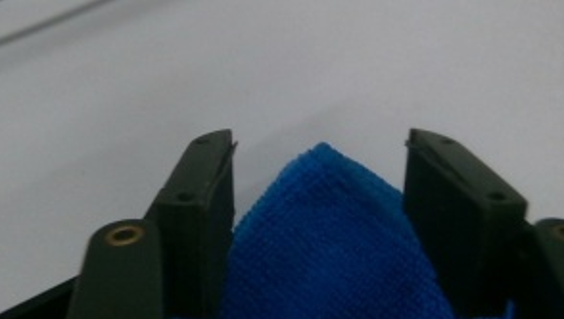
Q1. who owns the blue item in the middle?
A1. can't tell from the photo

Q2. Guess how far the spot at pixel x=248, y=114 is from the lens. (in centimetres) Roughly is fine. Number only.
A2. 15

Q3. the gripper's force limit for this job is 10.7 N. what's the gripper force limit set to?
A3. it's set to 10.7 N.

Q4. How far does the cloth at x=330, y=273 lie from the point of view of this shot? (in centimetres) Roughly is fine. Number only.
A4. 10

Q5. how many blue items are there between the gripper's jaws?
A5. there's just one.

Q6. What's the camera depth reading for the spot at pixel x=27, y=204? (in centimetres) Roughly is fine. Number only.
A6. 13

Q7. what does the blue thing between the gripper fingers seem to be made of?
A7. soft, textured fabric

